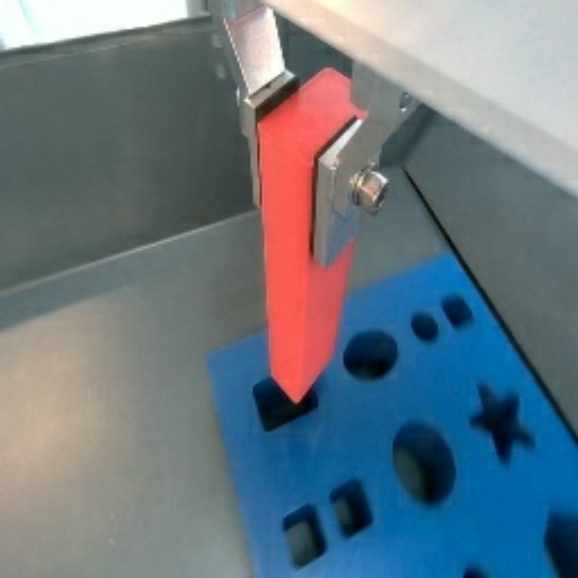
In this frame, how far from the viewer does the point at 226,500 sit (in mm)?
268

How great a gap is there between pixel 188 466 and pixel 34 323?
183mm

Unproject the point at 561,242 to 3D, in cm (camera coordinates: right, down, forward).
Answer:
(25.1, -3.1, 31.4)

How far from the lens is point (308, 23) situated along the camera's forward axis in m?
0.088

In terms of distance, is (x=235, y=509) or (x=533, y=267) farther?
(x=533, y=267)

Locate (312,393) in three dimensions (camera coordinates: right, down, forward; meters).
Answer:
(0.023, 0.060, 0.267)

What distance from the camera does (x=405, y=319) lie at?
287 mm

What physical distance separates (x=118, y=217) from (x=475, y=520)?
0.353 meters

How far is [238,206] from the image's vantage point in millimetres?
395

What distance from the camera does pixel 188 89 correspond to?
1.051 feet

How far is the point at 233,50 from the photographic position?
11.0 centimetres

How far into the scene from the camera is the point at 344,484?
0.230 m

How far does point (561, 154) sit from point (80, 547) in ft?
1.025

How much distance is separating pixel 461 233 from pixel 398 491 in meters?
0.241

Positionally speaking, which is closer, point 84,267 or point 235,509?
point 235,509

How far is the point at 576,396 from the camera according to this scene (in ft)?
0.982

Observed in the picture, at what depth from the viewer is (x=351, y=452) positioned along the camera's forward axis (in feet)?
0.781

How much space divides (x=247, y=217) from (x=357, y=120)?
285 millimetres

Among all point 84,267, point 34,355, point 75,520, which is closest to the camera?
point 75,520

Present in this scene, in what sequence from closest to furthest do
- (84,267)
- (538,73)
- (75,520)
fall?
(538,73) → (75,520) → (84,267)

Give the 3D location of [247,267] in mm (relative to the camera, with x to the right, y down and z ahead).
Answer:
(-37, -17, 366)

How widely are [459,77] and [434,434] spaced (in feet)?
0.743

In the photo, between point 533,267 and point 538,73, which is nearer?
point 538,73
